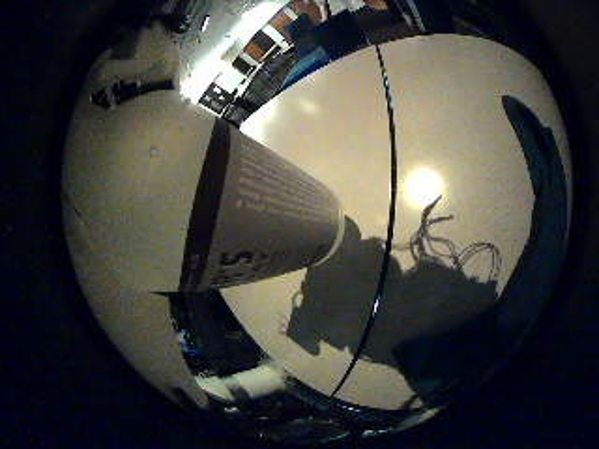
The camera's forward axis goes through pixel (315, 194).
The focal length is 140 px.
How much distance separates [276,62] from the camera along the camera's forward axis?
10.329 feet

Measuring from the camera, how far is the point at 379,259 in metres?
0.146

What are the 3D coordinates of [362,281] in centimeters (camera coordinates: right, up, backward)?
(5.4, -11.5, -14.7)

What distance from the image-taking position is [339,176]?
8.78 inches

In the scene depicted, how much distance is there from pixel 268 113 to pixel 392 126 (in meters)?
0.554

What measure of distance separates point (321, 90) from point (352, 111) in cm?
17.8

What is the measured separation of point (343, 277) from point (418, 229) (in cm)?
11.1

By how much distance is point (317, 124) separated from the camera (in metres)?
0.310

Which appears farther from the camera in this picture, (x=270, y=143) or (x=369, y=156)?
(x=270, y=143)

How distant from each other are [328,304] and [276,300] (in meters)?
0.127

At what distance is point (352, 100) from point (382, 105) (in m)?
0.077

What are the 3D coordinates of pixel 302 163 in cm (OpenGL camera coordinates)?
(-3.2, 5.0, -29.6)

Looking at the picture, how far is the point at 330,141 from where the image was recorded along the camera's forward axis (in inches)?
10.40

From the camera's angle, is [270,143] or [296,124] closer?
[296,124]

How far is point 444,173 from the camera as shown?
0.130 meters

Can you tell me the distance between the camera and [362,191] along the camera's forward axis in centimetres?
19.0

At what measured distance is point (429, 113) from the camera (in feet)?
0.519

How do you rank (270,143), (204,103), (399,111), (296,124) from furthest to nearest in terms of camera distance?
1. (204,103)
2. (270,143)
3. (296,124)
4. (399,111)

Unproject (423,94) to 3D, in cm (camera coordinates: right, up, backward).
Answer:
(17.7, 15.4, -16.9)

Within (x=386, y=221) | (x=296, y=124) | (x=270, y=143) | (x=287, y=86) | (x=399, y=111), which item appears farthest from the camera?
(x=287, y=86)

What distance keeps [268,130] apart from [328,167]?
371mm

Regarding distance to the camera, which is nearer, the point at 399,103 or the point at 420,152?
the point at 420,152

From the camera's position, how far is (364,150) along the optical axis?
20.9 centimetres
